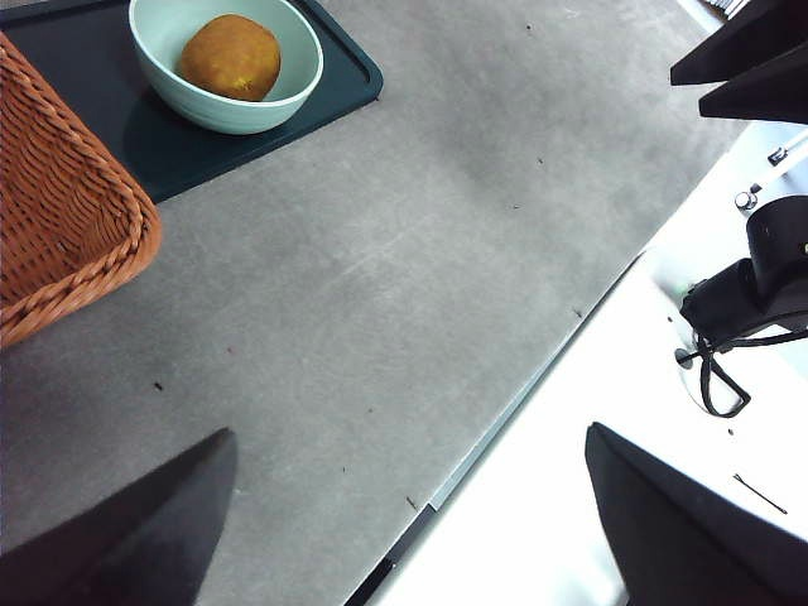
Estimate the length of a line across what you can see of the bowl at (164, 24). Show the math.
Physical size ≈ 11.4 cm
Opposite edges: (142, 67), (322, 67)
Apparent size = 322 - 142 = 180 px
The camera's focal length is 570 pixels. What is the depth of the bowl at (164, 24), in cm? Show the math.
Distance from the camera = focal length × physical size / apparent size = 570 × 11.4 / 180 = 36.1 cm
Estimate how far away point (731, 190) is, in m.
0.670
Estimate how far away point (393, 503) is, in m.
0.338
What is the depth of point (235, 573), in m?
0.289
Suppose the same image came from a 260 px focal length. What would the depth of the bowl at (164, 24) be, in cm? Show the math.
Distance from the camera = focal length × physical size / apparent size = 260 × 11.4 / 180 = 16.5 cm
